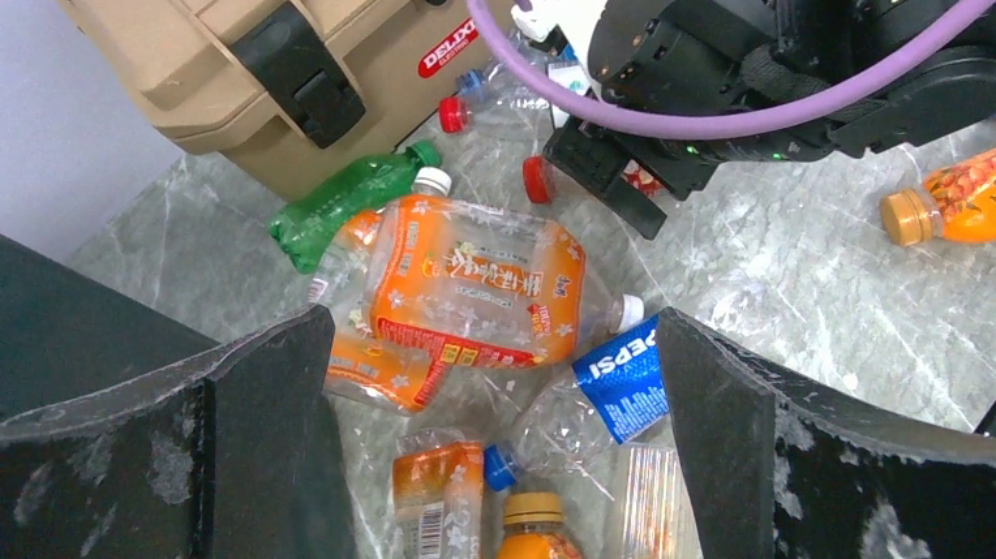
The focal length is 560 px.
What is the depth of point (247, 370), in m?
0.103
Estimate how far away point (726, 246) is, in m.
0.447
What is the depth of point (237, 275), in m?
0.533
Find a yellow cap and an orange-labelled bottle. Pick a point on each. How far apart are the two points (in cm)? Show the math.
Yellow cap: at (537, 506), depth ≈ 36.4 cm
Orange-labelled bottle: at (986, 200), depth ≈ 36.8 cm
Difference in the image plane ≈ 35.8 cm
Depth difference = 36.8 − 36.4 = 0.4 cm
Straight-line distance = √(difference in the image plane² + depth difference²) = √(35.8² + 0.4²) = 35.8 cm
